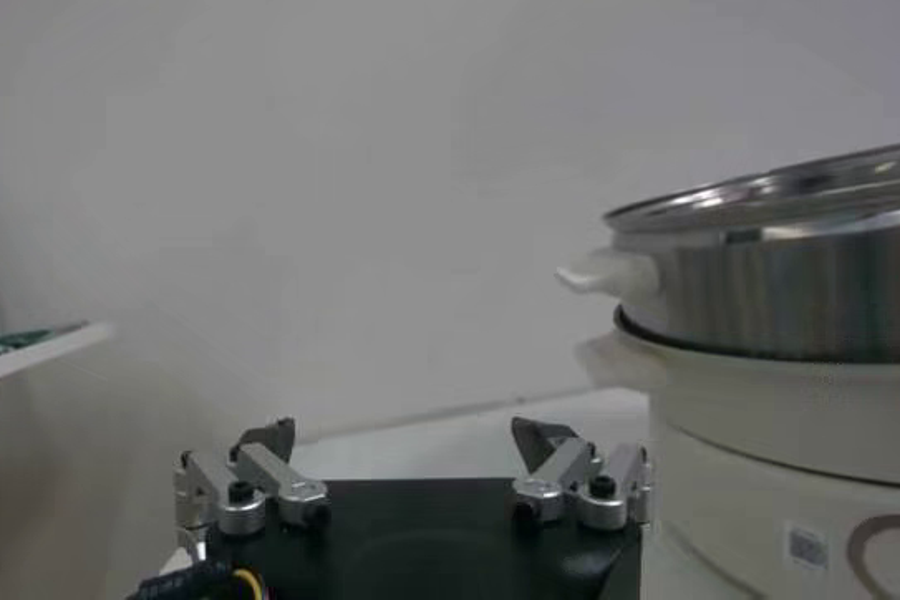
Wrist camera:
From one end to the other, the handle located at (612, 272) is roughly 55mm.
